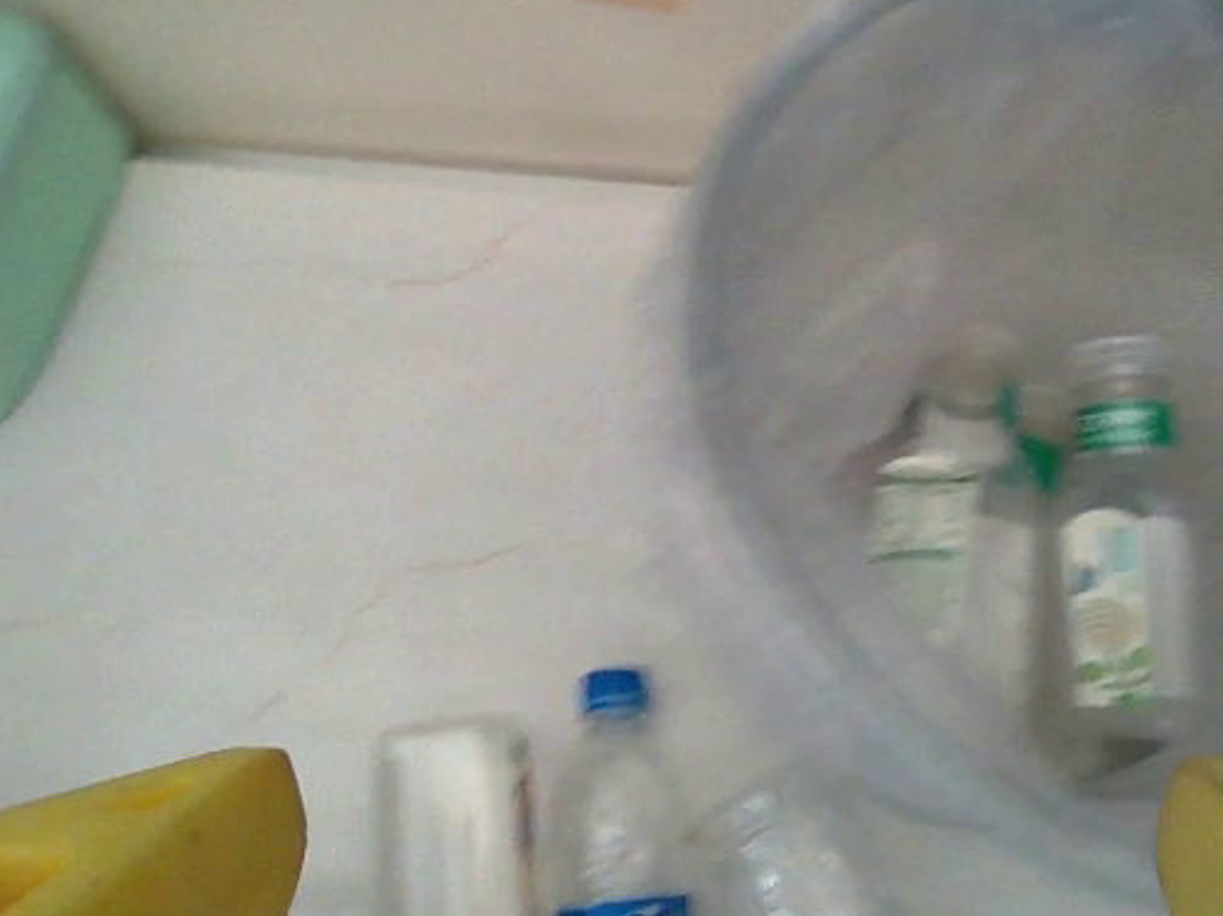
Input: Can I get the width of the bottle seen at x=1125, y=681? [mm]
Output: around 52 millimeters
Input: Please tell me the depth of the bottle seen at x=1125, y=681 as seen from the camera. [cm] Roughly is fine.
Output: around 37 centimeters
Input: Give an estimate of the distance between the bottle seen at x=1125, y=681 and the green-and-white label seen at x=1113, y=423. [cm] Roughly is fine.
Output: around 11 centimeters
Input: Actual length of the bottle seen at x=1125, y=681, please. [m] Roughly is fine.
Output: around 0.17 meters
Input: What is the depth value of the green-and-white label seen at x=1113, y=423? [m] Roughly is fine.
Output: around 0.40 meters
